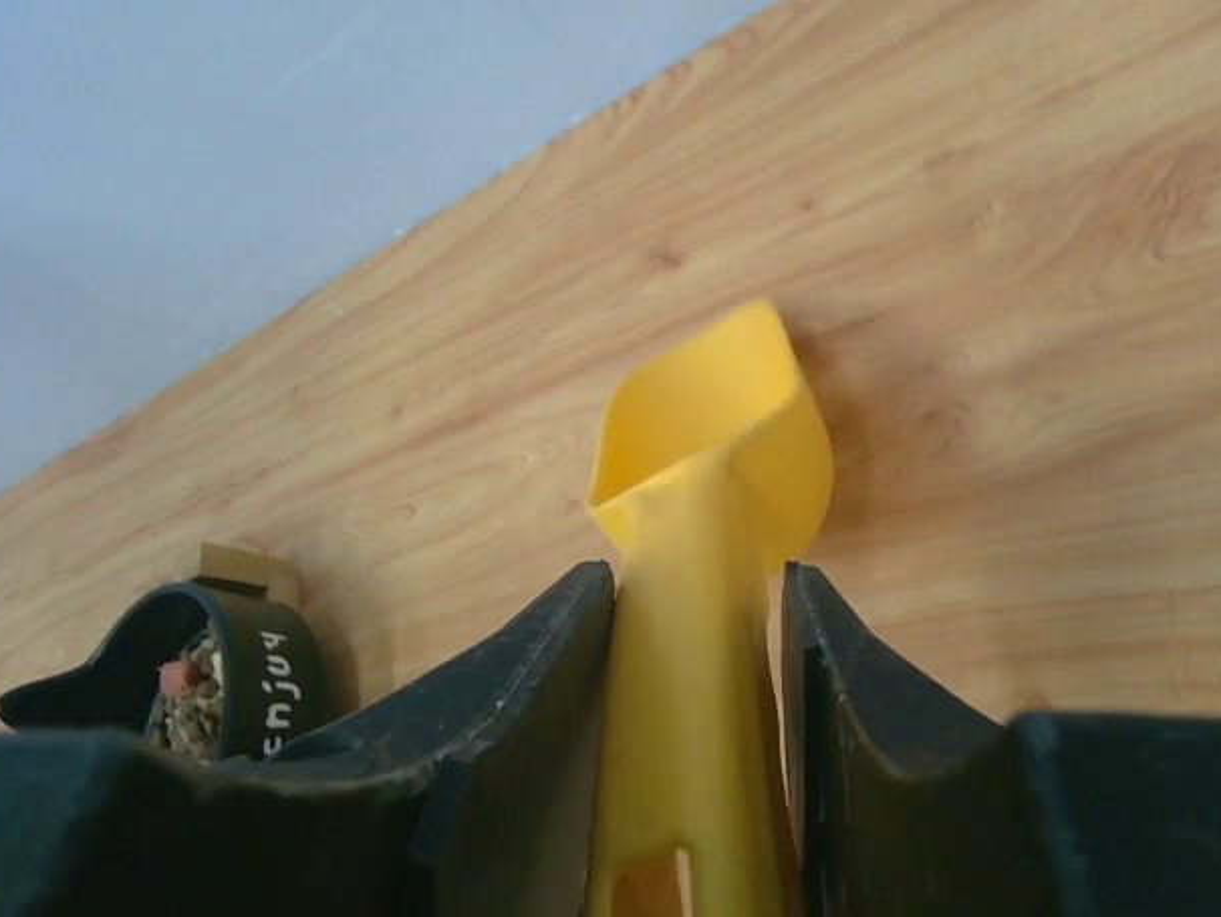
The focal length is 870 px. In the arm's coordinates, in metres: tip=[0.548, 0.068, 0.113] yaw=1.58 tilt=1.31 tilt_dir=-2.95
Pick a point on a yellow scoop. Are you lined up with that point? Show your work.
Yellow scoop: at (708, 498)
Where the gripper would land, going straight down: (686, 583)
Gap right in the image ≈ 0.007 m
Gap up in the image ≈ 0.013 m
Image right, in the arm's axes = (cos(yaw), sin(yaw)) = (cos(1.58), sin(1.58)) = (-0.009, 1.000)
Image up, in the arm's axes = (-sin(yaw), cos(yaw)) = (-1.000, -0.009)
Move = gap right × image right + gap up × image up = 0.007 × (-0.009, 1.000) + 0.013 × (-1.000, -0.009) = (-0.013, 0.007) m
New position = tip + move = (0.548, 0.068) + (-0.013, 0.007) = (0.535, 0.075) m
Distance to move = √((-0.013)² + 0.007²) = 0.015 m
Lined up (within 0.02 m)? 0.015 < 0.02, so yes
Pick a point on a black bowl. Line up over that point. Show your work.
Black bowl: at (97, 696)
Where the gripper would land, going straight down: (686, 583)
Gap right in the image ≈ -0.336 m
Gap up in the image ≈ 0.009 m, after correcting for the viewing angle (in raw pixels, the point is below the landing spot)
Image right, in the arm's axes = (cos(yaw), sin(yaw)) = (cos(1.58), sin(1.58)) = (-0.009, 1.000)
Image up, in the arm's axes = (-sin(yaw), cos(yaw)) = (-1.000, -0.009)
Move = gap right × image right + gap up × image up = -0.336 × (-0.009, 1.000) + 0.009 × (-1.000, -0.009) = (-0.006, -0.336) m
New position = tip + move = (0.548, 0.068) + (-0.006, -0.336) = (0.542, -0.268) m
Distance to move = √((-0.006)² + (-0.336)²) = 0.336 m
Lined up to begin with (within 0.02 m)? 0.336 ≥ 0.02, so no
